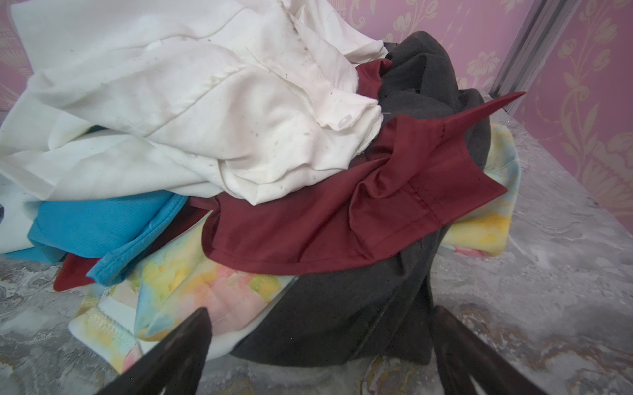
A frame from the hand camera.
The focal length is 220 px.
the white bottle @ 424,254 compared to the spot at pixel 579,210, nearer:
Not in frame
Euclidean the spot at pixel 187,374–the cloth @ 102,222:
0.14 m
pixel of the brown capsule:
No brown capsule in view
